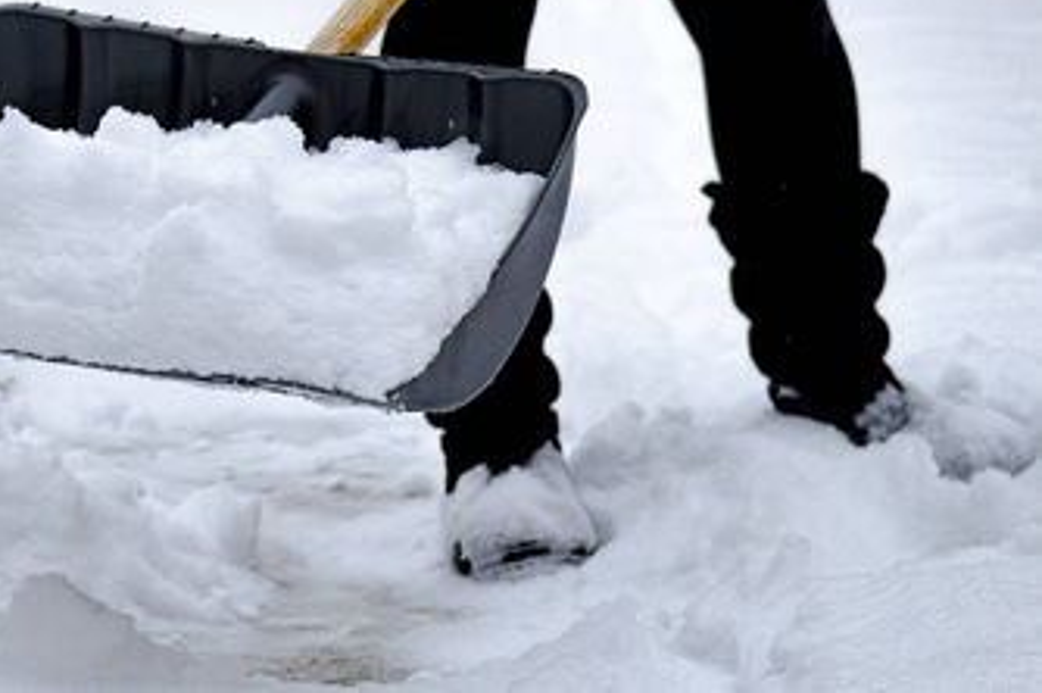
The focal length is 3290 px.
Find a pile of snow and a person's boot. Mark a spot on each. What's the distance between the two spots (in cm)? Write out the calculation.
Pile of snow: pixel (148, 248), depth: about 191.6 cm
Person's boot: pixel (513, 472), depth: about 240.0 cm
Difference across the image: about 29.1 cm
Depth difference = 240.0 - 191.6 = 48.4 cm
Straight-line distance = sqrt(difference across the image^2 + depth difference^2) = sqrt(29.1^2 + 48.4^2) = 56.5 cm
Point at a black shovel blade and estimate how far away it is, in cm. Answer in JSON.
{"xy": [272, 85], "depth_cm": 218.0}
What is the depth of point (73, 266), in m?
1.933
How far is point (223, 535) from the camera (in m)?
2.409
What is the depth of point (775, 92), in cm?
243.9
